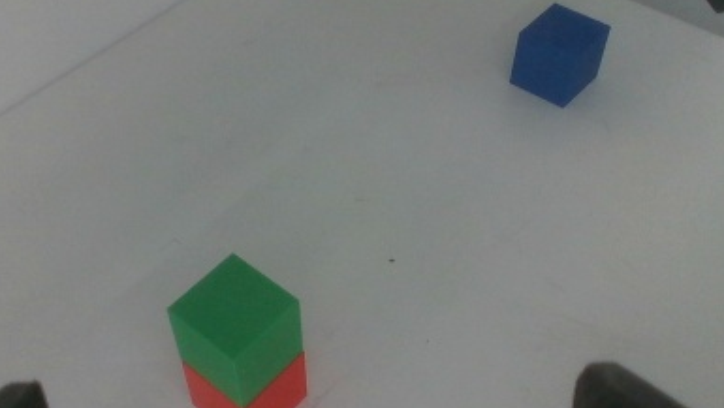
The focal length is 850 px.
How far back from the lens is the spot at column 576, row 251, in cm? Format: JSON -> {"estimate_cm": 61.1}
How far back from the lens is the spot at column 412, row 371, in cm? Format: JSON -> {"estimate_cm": 55.1}
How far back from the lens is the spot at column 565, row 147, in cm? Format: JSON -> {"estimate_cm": 67.8}
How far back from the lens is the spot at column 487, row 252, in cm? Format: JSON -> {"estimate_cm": 61.3}
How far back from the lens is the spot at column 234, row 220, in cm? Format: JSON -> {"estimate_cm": 65.4}
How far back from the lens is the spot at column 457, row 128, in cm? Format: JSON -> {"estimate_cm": 70.1}
